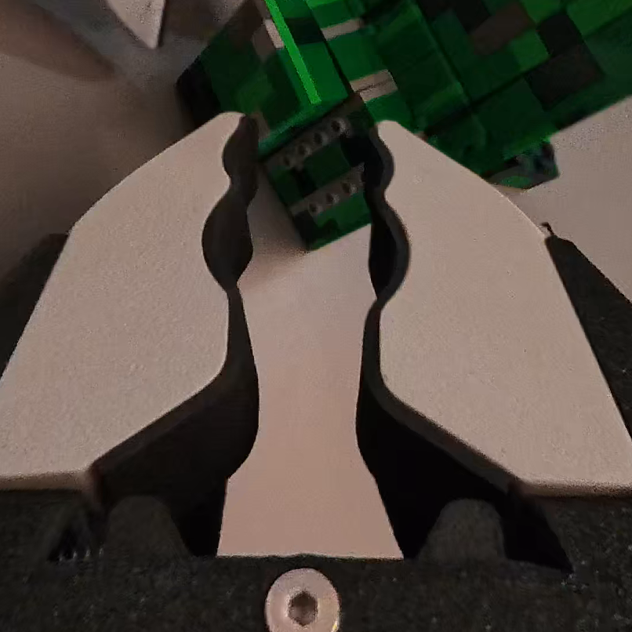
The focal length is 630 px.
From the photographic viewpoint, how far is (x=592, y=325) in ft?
0.27

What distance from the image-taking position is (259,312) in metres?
0.18

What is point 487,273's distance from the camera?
0.09 m

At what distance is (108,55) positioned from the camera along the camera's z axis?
0.17 m

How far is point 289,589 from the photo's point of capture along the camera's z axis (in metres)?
0.06
